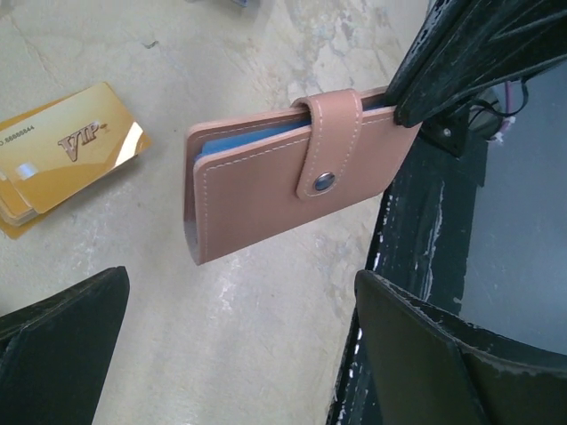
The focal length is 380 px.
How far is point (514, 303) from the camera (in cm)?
42.0
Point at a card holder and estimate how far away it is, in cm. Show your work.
Pixel: (271, 182)
Endpoints: (184, 200), (392, 120)
Size in pixels = √((392 - 184)² + (200 - 120)²) = 223 px
Physical size ≈ 8.6 cm
Distance = focal length × physical size / size in pixels = 380 × 8.6 / 223 = 14.7 cm
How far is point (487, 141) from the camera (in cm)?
46.7
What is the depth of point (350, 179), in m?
0.165
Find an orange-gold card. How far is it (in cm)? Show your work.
Pixel: (69, 142)
Endpoints: (8, 179), (123, 106)
Size in pixels = √((123 - 8)² + (179 - 106)²) = 136 px
Physical size ≈ 8.5 cm
Distance = focal length × physical size / size in pixels = 380 × 8.5 / 136 = 23.8 cm
